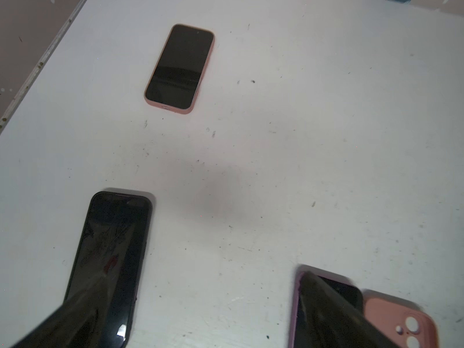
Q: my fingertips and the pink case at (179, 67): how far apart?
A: Around 288 millimeters, I'd say.
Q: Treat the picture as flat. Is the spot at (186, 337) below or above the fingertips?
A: In the picture, the spot at (186, 337) is below the fingertips.
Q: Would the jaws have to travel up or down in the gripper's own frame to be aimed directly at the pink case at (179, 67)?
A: Move up.
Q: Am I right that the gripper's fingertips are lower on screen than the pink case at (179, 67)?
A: Yes.
